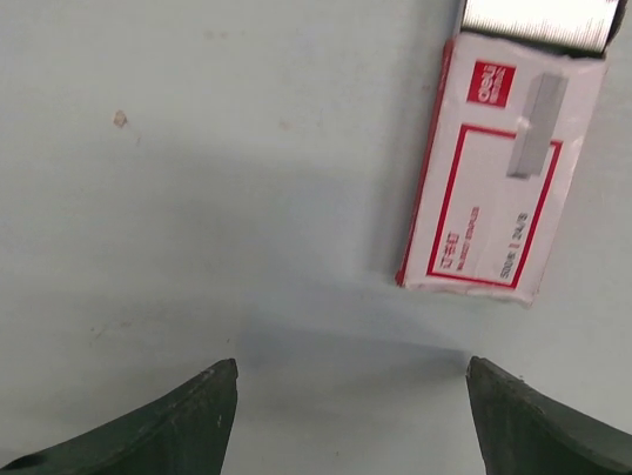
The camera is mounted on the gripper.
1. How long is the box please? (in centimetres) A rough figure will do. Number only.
6
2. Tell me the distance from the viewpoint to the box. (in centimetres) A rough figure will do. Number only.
11
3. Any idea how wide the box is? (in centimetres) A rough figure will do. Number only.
4
